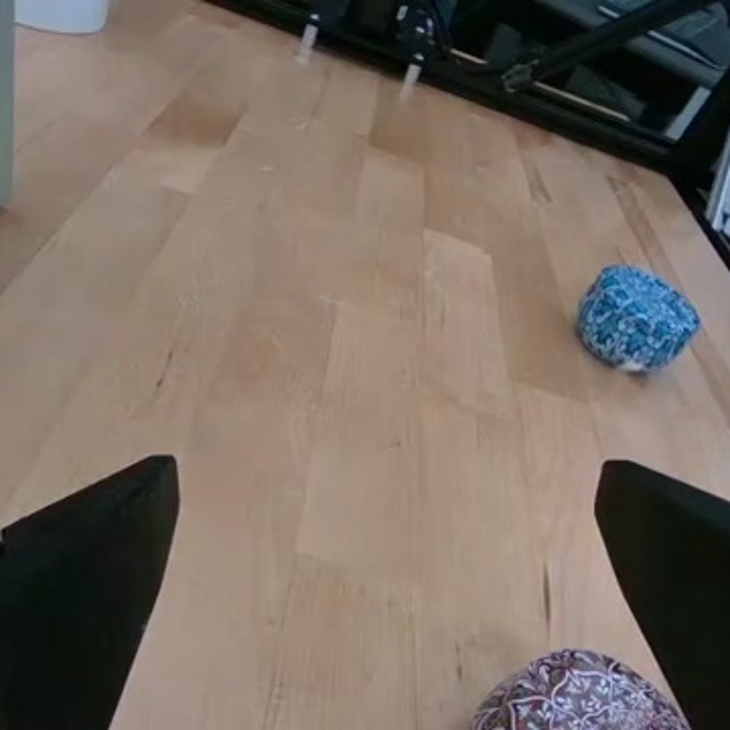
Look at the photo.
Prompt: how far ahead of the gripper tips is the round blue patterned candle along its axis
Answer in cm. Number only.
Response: 25.5

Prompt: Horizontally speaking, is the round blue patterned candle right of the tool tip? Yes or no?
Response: yes

